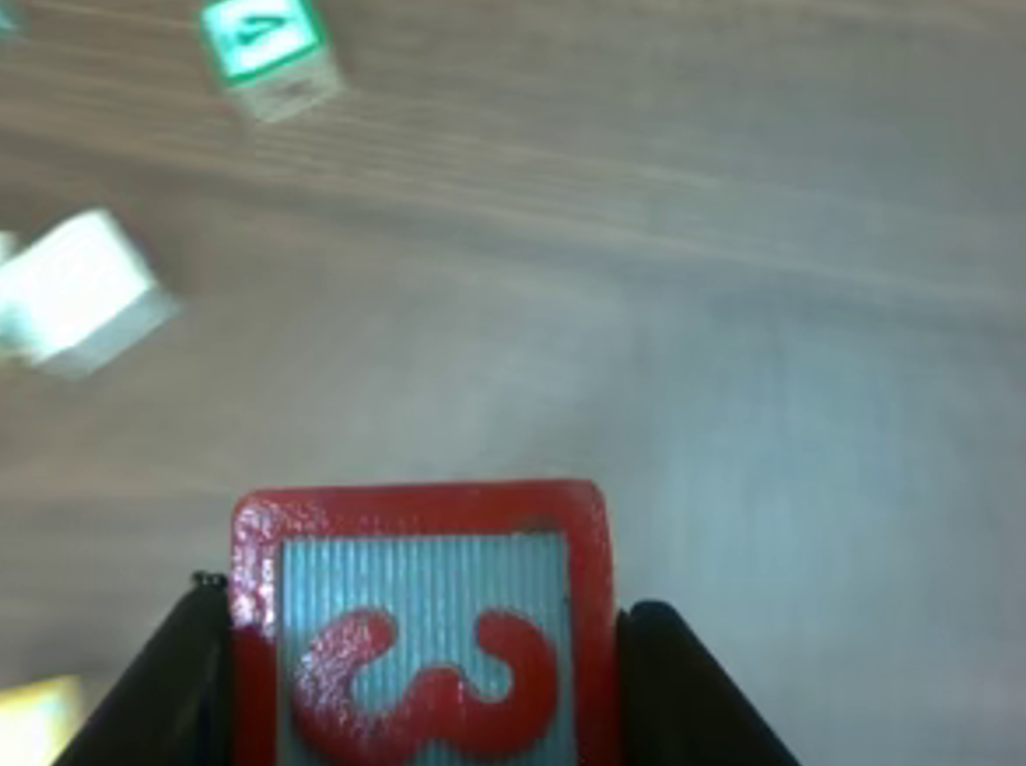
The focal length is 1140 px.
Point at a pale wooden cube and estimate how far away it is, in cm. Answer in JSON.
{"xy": [78, 302], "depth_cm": 30.4}
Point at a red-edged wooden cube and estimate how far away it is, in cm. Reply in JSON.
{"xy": [421, 592], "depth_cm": 8.6}
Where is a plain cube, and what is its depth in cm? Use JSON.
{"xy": [274, 61], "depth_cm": 32.0}
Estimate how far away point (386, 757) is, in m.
0.082
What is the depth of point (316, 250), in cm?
33.4
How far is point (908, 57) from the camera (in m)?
0.333
